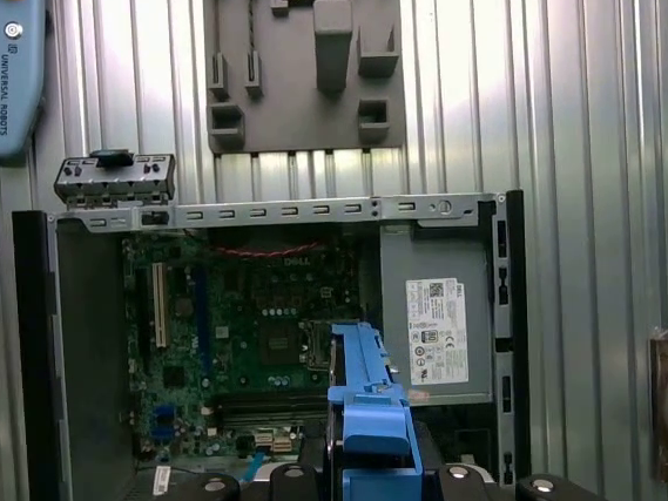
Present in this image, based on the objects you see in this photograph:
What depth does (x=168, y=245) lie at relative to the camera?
47.6 cm

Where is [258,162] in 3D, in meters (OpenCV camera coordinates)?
(-0.080, -0.094, 0.499)

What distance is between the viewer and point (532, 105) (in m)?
0.50

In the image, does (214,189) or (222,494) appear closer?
(222,494)

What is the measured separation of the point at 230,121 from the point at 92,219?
0.20 m

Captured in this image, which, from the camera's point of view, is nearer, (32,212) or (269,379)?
(32,212)

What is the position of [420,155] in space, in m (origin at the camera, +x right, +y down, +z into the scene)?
(0.094, -0.102, 0.502)

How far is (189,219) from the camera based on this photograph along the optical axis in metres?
0.32

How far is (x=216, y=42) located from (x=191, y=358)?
0.33 meters

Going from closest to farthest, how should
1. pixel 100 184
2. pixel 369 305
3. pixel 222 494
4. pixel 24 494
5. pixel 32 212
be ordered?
pixel 222 494, pixel 32 212, pixel 100 184, pixel 369 305, pixel 24 494

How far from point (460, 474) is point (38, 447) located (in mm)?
331

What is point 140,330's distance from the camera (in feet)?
1.55

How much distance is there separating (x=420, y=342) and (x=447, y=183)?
220 mm

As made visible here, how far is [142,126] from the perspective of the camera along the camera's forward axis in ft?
1.63

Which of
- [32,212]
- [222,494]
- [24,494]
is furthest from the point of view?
[24,494]

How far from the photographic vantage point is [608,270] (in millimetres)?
500

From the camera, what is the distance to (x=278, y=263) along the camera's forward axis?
47.7cm

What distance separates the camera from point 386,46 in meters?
0.49

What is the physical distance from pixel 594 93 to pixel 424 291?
337 millimetres

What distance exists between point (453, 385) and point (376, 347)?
15.3 cm

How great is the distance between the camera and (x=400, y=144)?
49.7 centimetres

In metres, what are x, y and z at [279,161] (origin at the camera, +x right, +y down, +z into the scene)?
(-0.057, -0.095, 0.498)
